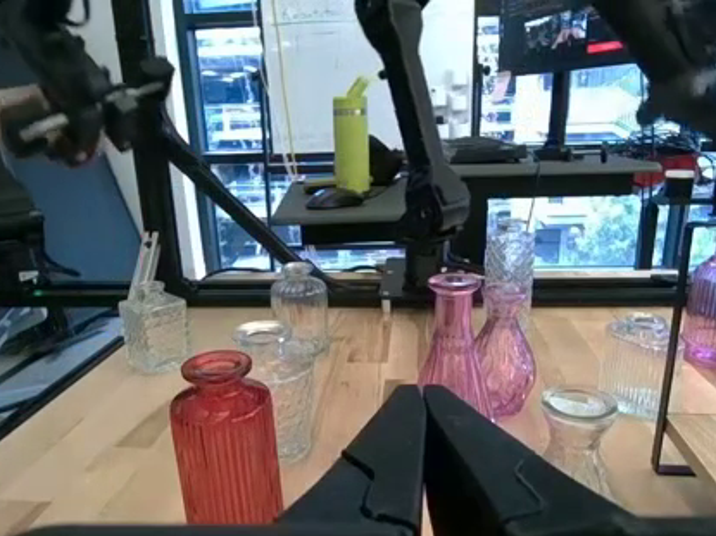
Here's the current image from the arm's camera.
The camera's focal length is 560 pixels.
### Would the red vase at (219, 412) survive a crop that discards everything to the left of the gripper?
no

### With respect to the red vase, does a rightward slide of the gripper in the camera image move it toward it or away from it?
away from it

